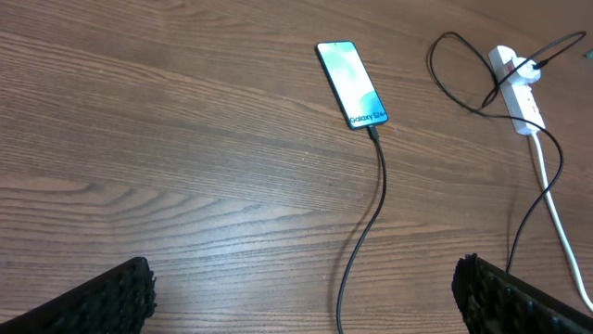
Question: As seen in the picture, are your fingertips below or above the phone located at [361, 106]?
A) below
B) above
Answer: A) below

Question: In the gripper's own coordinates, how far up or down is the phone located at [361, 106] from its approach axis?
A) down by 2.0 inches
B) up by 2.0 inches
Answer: A) down by 2.0 inches

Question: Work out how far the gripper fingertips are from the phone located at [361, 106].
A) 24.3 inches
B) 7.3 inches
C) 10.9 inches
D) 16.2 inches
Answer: D) 16.2 inches

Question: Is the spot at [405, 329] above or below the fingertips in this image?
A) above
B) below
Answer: B) below

